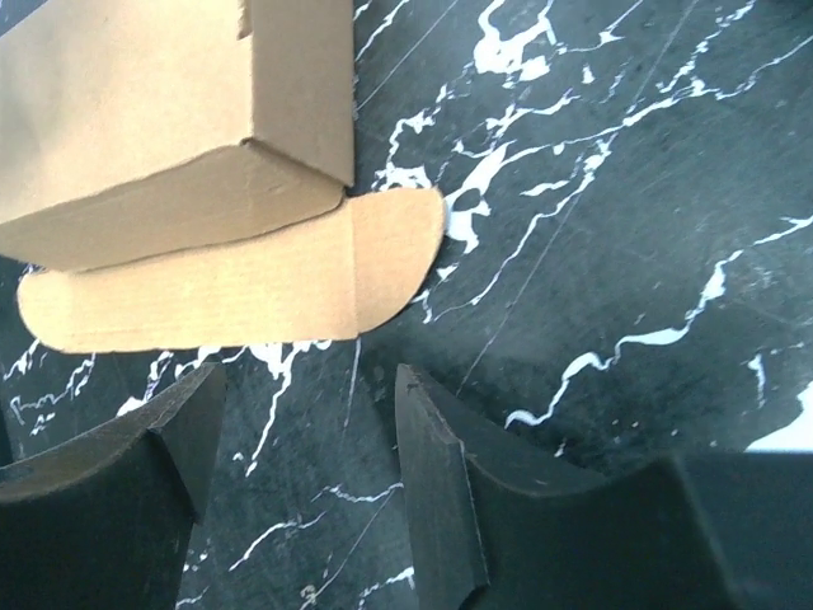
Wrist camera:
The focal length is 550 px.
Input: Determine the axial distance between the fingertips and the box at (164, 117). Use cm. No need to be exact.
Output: ~7 cm
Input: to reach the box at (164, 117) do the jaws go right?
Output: no
